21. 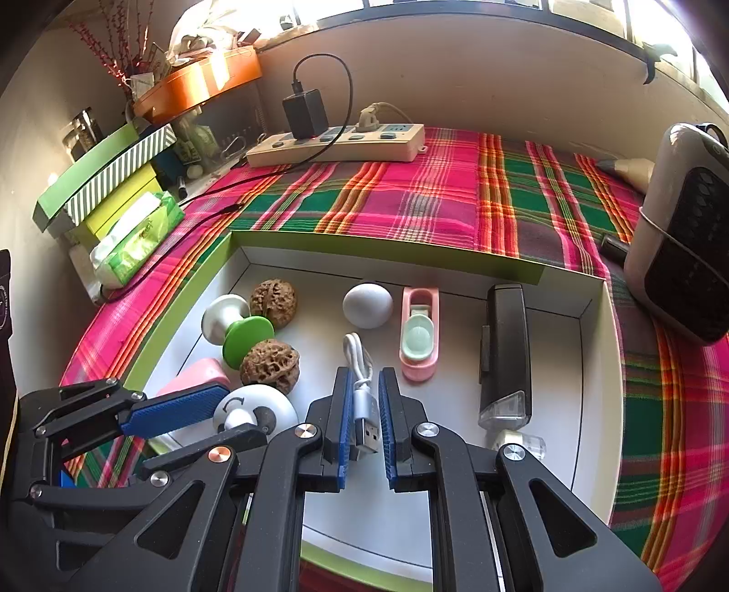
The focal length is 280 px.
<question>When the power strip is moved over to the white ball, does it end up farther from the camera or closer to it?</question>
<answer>closer</answer>
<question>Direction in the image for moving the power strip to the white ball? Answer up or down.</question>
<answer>down</answer>
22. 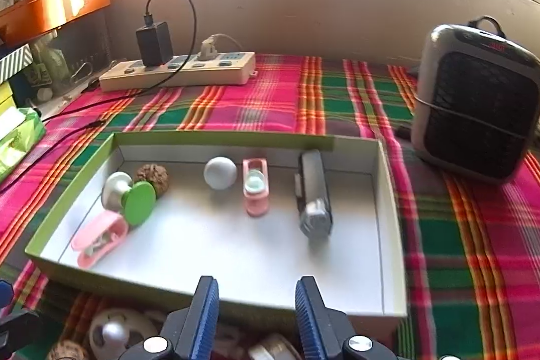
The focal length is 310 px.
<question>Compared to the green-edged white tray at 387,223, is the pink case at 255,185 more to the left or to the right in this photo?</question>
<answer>left</answer>
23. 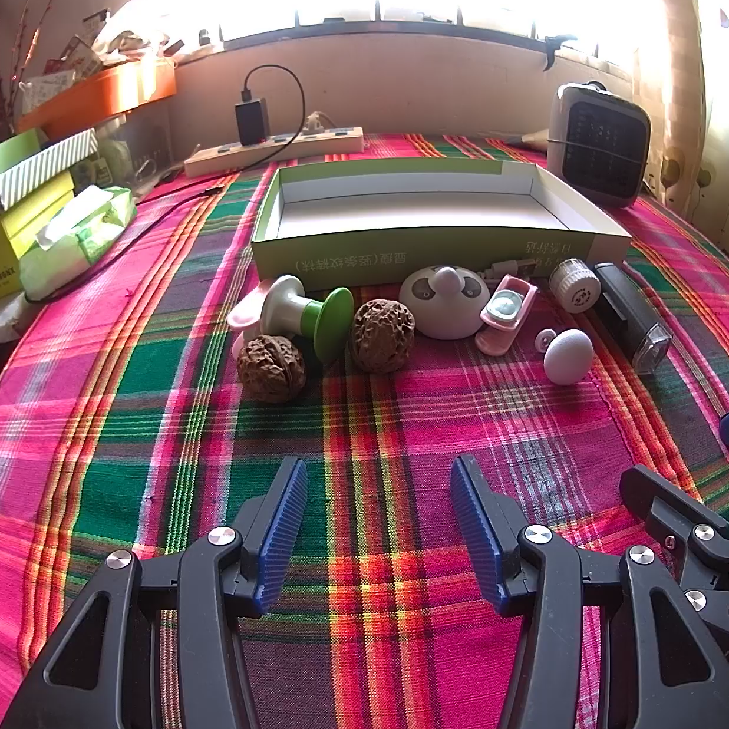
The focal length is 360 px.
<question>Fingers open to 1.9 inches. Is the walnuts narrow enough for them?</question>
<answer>yes</answer>
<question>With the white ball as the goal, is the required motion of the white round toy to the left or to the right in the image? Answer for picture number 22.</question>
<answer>right</answer>
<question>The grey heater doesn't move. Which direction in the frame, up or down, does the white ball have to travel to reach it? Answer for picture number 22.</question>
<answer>up</answer>
